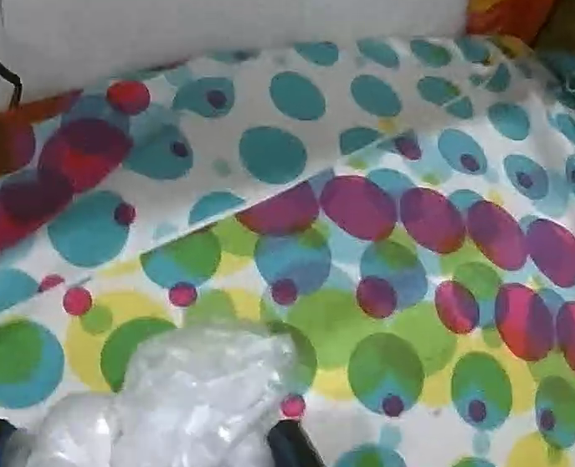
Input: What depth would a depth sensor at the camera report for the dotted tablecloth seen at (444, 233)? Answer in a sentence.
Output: Along the camera's viewing axis, the dotted tablecloth seen at (444, 233) is 178 millimeters out.
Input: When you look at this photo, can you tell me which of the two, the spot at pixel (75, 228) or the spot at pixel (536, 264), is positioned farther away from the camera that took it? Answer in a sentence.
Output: Of the pair the spot at pixel (75, 228) and the spot at pixel (536, 264), the one farther out is the spot at pixel (536, 264).
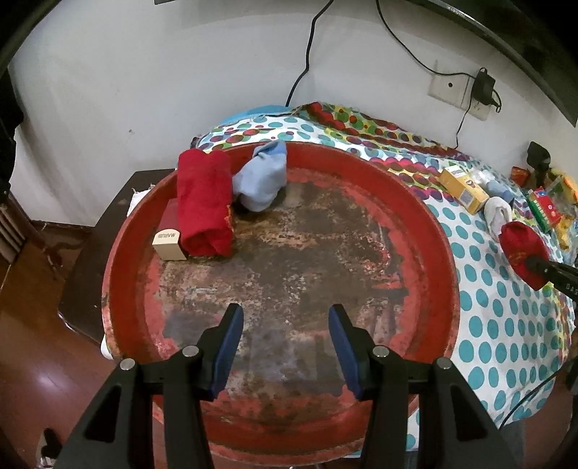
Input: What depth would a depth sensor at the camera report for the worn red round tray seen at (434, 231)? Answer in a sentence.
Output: Along the camera's viewing axis, the worn red round tray seen at (434, 231) is 186 millimeters out.
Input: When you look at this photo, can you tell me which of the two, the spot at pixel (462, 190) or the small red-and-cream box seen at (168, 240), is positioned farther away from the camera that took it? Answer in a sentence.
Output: Of the pair the spot at pixel (462, 190) and the small red-and-cream box seen at (168, 240), the one farther out is the spot at pixel (462, 190).
